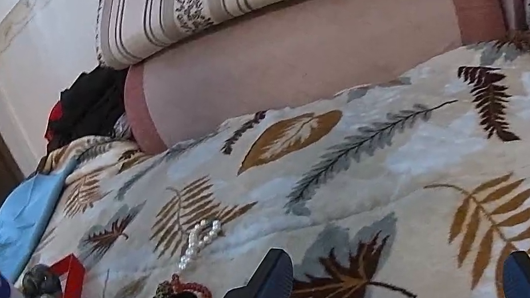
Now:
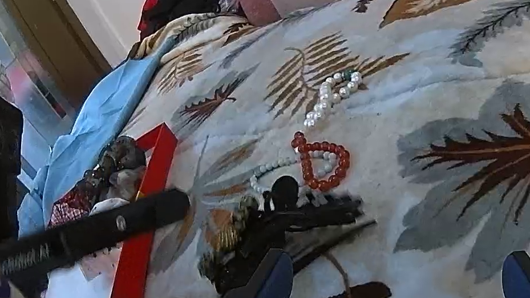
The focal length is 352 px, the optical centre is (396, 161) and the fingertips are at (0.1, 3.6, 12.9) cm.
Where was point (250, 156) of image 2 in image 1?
[141, 291]
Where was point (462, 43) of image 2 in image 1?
[298, 191]
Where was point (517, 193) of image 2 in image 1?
out of view
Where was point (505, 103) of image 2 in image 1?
[323, 247]
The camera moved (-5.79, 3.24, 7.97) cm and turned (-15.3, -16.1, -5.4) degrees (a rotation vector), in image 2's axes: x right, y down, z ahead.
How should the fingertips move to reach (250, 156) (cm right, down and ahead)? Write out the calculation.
In image 1: (141, 291)
Lens distortion: too large to triangulate
Estimated depth ~ 29.7 cm
Right of the camera ~ -13.2 cm
Down from the camera ~ -0.5 cm
From the fingertips = (right, down, depth) - fingertips = (-13.2, -0.5, 29.7) - (0.1, 3.6, 12.9) = (-13.3, -4.1, 16.8) cm
Would closing now pinch that exact spot? no
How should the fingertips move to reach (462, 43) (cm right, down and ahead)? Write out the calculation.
In image 1: (298, 191)
Lens distortion: too large to triangulate
Estimated depth ~ 30.5 cm
Right of the camera ~ 6.1 cm
Down from the camera ~ -10.9 cm
From the fingertips = (right, down, depth) - fingertips = (6.1, -10.9, 30.5) - (0.1, 3.6, 12.9) = (6.0, -14.5, 17.6) cm
Would closing now pinch that exact spot? no
